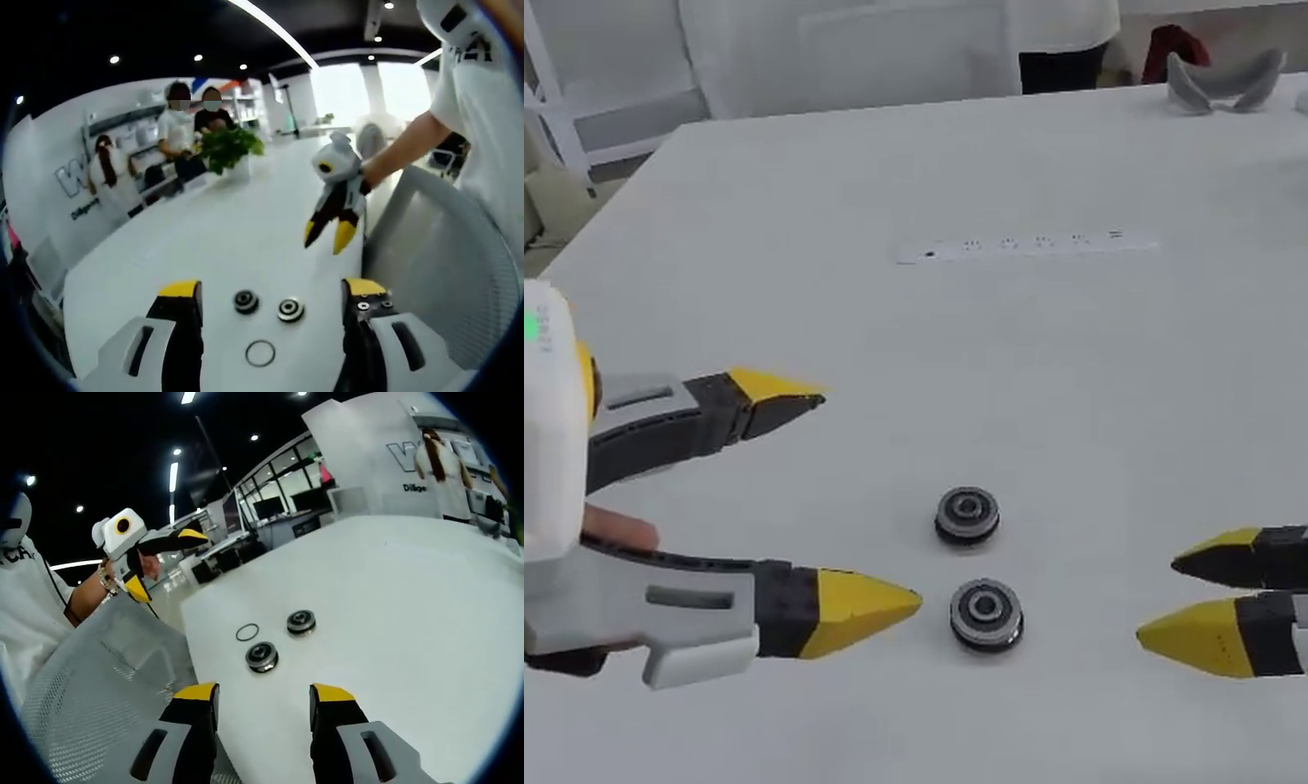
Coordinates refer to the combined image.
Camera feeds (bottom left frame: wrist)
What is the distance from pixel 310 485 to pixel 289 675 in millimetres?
3811

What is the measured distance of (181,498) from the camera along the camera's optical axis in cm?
359.3

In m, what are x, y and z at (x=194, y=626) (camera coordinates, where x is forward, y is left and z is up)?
(0.398, 0.171, -0.064)

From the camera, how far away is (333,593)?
30.9cm

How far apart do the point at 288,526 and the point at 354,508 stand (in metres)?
0.887

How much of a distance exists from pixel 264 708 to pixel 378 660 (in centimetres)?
13.9

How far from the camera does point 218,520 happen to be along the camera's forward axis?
453.1 centimetres

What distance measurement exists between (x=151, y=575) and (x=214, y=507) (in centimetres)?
533.3

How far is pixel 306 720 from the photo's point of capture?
5.36 inches

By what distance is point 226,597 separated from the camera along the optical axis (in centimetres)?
48.4

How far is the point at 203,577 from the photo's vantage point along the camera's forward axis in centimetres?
385.5

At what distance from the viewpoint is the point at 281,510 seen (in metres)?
2.654

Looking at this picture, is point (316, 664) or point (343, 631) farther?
point (343, 631)

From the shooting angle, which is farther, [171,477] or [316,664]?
[171,477]

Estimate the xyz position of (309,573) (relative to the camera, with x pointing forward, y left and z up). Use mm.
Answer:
(424, -115, 68)

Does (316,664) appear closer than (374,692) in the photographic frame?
No

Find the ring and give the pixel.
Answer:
(247, 632)

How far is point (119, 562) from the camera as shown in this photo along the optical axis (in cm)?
19.3

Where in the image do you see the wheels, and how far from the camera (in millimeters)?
[262,657], 211 millimeters
